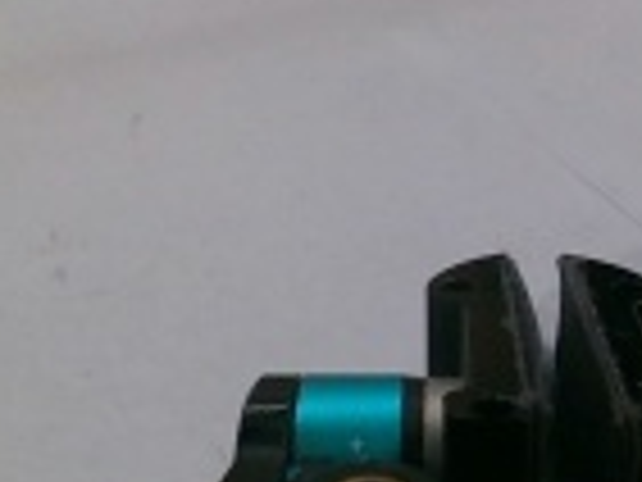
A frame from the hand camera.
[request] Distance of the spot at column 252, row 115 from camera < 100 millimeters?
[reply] no
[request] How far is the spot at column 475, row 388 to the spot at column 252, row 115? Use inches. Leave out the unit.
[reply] 8.3
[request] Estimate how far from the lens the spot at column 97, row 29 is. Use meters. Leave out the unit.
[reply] 0.304
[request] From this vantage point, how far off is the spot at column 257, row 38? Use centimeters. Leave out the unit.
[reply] 31.6
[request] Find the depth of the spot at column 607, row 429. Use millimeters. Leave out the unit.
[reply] 78
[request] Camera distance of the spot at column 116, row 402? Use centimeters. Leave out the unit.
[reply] 20.2
